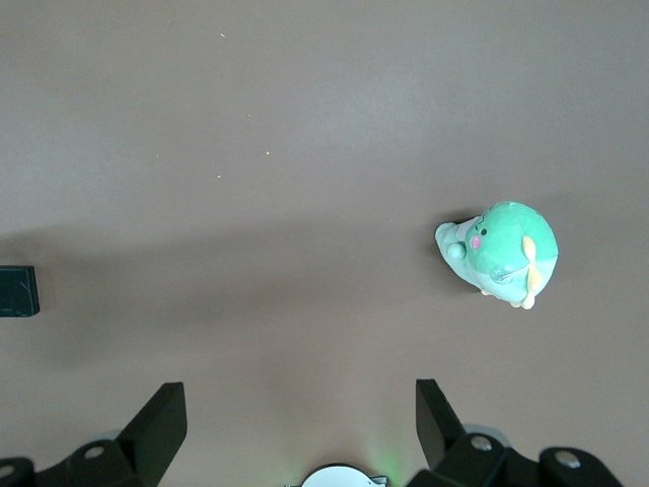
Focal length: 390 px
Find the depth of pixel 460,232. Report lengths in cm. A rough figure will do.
It's 55 cm away.
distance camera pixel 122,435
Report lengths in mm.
I'd say 115 mm.
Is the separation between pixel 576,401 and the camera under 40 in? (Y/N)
Y
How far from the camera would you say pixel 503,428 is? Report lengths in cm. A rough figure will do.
Roughly 70 cm.
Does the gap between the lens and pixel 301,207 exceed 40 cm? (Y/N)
Y
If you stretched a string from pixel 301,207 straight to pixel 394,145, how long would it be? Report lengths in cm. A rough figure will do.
17 cm or so.
